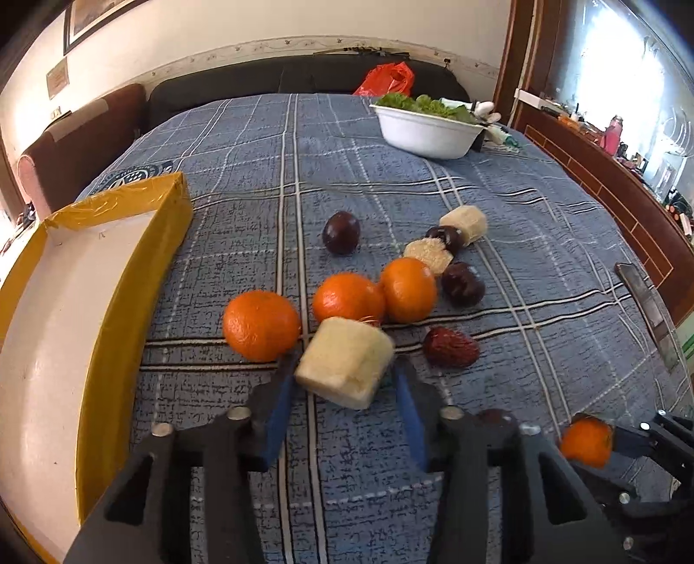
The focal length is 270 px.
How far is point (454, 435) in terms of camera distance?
0.218 feet

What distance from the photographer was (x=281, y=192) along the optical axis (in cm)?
22.8

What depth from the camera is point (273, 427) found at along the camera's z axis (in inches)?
3.01

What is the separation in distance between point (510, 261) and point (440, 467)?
0.186m

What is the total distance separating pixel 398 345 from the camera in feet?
0.465

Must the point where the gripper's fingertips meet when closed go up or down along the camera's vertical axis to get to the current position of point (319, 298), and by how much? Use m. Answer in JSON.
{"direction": "up", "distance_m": 0.032}

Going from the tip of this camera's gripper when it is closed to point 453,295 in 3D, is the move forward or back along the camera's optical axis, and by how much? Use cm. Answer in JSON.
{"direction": "forward", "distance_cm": 2.3}

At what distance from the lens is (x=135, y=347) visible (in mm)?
112

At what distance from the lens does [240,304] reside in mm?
116

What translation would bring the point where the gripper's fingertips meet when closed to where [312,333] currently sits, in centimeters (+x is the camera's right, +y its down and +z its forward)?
(-1.8, -1.2, 1.4)

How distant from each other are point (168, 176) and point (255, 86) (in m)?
1.324

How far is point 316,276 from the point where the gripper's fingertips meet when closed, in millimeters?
62

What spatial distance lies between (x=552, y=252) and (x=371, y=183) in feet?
0.633

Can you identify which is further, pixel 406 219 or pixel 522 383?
pixel 406 219

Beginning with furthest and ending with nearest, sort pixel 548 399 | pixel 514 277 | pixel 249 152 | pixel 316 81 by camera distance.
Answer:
1. pixel 316 81
2. pixel 249 152
3. pixel 514 277
4. pixel 548 399

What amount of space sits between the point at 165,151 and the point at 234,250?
32.3 cm

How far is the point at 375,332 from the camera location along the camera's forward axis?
0.108 meters

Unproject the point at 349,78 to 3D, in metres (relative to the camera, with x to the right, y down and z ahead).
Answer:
(0.019, -1.108, 1.062)

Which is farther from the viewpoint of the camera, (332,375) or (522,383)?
(522,383)

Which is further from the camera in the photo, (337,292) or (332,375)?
(337,292)

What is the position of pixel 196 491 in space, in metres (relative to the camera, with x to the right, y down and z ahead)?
(-0.071, 0.094, 0.084)

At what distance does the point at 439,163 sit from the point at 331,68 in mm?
1264

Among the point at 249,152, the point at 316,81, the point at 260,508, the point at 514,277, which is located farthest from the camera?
the point at 316,81

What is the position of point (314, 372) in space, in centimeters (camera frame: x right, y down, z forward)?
(-1.3, 3.2, 10.3)

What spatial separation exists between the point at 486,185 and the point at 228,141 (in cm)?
35.9

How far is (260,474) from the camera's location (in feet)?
0.314

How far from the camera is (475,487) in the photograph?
1.81 inches
